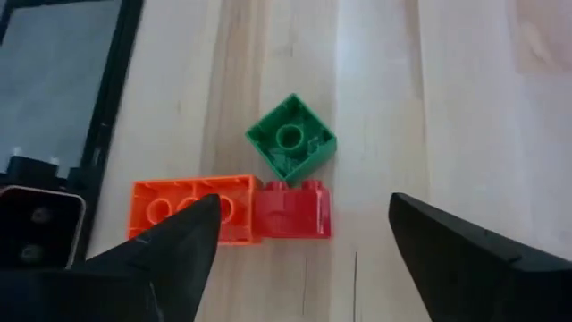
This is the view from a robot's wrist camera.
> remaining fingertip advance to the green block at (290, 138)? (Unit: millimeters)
44 mm.
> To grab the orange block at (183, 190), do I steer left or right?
Left.
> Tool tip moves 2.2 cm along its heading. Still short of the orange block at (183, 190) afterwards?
Yep.
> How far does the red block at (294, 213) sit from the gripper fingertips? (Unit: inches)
0.8 in.
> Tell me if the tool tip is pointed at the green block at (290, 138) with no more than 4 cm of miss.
Yep.
